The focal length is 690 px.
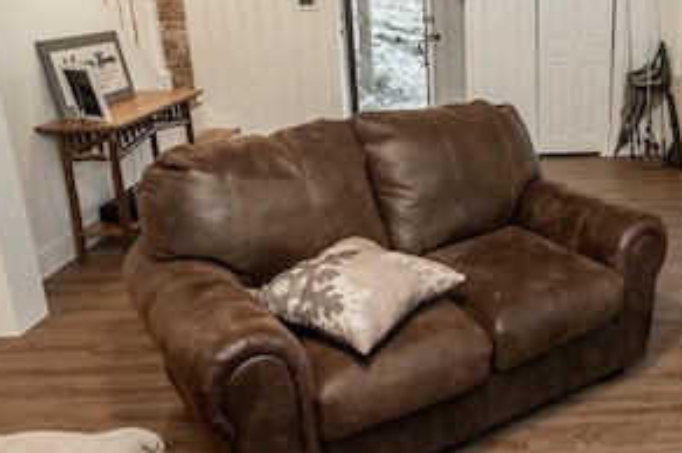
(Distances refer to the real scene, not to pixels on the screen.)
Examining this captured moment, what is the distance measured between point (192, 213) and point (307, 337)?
0.52 meters

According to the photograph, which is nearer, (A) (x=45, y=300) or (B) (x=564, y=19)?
(A) (x=45, y=300)

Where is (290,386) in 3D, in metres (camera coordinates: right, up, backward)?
(-0.11, -0.40, -1.83)

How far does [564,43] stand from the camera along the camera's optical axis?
5114mm

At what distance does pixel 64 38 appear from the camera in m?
4.16

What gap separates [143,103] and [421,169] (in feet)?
7.83

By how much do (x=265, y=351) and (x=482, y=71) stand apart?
4065 mm

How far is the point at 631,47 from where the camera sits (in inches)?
198

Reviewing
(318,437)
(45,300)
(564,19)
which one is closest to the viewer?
(318,437)

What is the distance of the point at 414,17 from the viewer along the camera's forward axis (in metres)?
6.01

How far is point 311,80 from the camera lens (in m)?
6.01

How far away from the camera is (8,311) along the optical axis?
3304 mm

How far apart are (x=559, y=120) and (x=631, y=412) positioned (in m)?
3.52

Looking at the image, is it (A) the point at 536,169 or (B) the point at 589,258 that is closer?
(B) the point at 589,258

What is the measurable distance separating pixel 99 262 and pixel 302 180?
6.86 feet

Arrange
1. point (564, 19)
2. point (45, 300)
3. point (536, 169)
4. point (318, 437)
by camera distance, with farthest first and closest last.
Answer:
point (564, 19), point (45, 300), point (536, 169), point (318, 437)

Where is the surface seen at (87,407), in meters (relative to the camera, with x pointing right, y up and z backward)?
(-0.85, -0.63, -2.73)

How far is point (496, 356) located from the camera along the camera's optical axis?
81.2 inches

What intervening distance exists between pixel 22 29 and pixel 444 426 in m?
2.98

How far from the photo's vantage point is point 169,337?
75.3 inches

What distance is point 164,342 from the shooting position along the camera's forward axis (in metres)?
1.93

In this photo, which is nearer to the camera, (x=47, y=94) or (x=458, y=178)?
(x=458, y=178)

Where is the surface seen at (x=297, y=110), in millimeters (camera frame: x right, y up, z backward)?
(-325, 1010, -6143)
